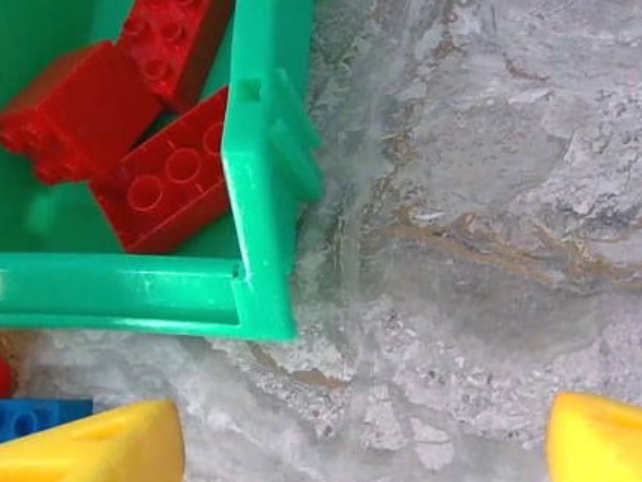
Q: If only the red lego seen at (182, 11) can be moved, which way, right or left, should it go in the camera image to line up with the gripper?
A: Right.
Q: Would pushing the red lego seen at (182, 11) toward the gripper mean moving it rightward in the camera's view?
A: Yes.
